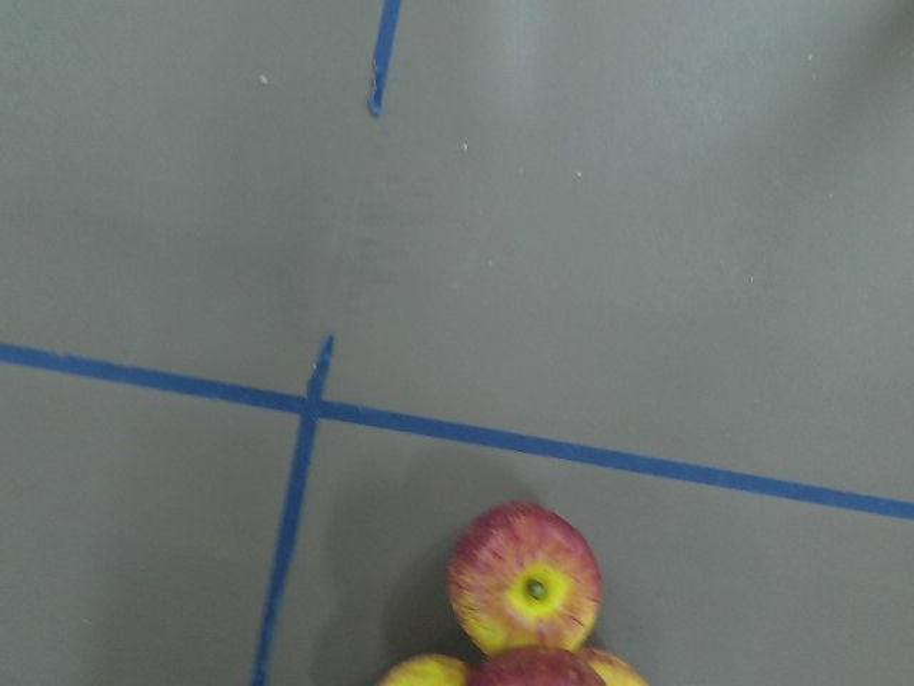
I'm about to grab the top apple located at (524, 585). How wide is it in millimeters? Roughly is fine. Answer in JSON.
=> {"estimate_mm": 71}
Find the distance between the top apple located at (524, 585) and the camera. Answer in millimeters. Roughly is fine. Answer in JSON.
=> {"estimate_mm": 305}
